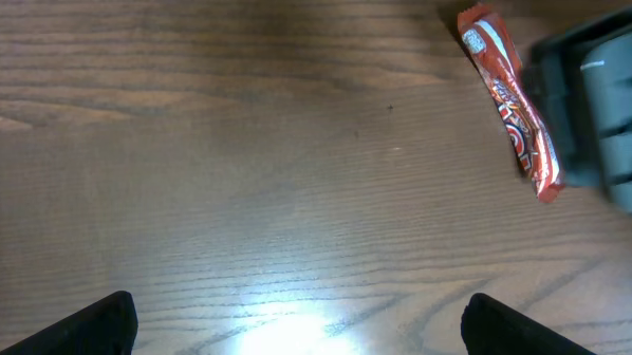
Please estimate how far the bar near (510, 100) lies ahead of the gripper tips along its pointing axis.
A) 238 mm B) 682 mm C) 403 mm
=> A
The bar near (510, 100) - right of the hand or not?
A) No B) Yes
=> B
